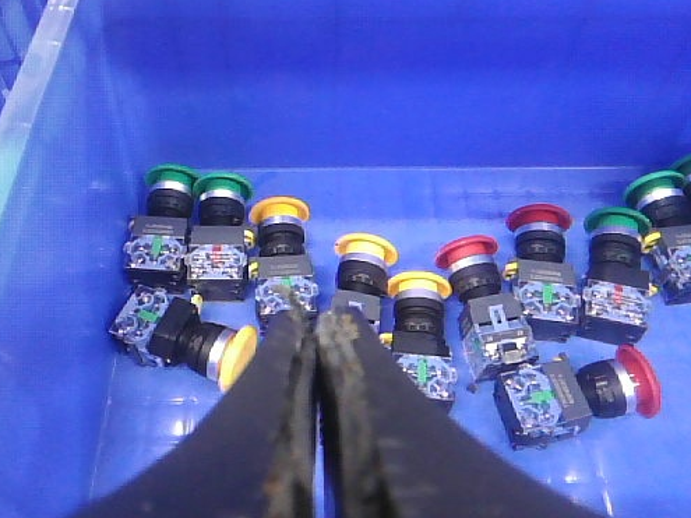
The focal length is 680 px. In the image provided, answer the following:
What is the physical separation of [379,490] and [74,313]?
29.9 centimetres

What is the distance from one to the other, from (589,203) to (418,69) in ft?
0.519

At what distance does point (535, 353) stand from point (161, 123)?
262mm

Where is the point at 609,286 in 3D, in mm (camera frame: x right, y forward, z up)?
(151, 407, -15)

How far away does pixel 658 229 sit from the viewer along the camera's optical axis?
428 millimetres

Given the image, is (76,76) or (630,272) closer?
(76,76)

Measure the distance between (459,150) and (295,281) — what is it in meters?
0.152

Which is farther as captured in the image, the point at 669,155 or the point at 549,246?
the point at 669,155

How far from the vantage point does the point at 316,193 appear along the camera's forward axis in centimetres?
46.4

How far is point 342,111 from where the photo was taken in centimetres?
42.7

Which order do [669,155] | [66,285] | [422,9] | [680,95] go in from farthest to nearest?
[669,155]
[680,95]
[422,9]
[66,285]

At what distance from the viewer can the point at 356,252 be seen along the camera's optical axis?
406mm

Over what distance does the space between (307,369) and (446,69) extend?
1.084ft

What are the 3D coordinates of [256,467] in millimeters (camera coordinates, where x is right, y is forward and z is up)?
(-9, 69, -20)

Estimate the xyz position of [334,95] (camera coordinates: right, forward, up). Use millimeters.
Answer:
(-7, 415, 101)

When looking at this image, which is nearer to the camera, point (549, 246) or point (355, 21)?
point (355, 21)

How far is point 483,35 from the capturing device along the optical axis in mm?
382

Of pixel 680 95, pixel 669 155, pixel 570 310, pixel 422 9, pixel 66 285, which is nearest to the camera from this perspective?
pixel 66 285

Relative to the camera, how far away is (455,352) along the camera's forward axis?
1.331 feet

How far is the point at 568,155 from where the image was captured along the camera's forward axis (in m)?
0.474

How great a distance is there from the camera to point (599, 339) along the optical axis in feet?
1.355

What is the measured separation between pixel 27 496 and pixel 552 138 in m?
0.365

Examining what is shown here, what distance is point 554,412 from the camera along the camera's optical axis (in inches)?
14.48
